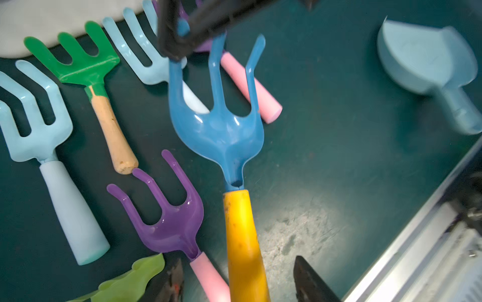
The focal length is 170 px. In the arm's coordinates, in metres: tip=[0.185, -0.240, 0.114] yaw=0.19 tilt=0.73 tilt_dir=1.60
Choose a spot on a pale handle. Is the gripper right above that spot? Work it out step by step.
Pale handle: at (86, 238)
Spot straight below the gripper: (238, 254)
Offset right in the image: about -0.132 m
Offset up in the image: about -0.002 m
Image right, in the arm's axes = (cos(yaw), sin(yaw)) = (cos(0.19), sin(0.19)) = (0.982, 0.189)
Image up, in the arm's axes = (-sin(yaw), cos(yaw)) = (-0.189, 0.982)
Move = offset right * image right + offset up * image up = -0.132 * (0.982, 0.189) + (-0.002) * (-0.189, 0.982) = (-0.129, -0.027) m
New position = tip + move = (0.185, -0.240) + (-0.129, -0.027) = (0.056, -0.267) m
Distance to move = sqrt((-0.129)^2 + (-0.027)^2) = 0.132 m
Lined up (within 0.02 m)? 0.132 >= 0.02, so no
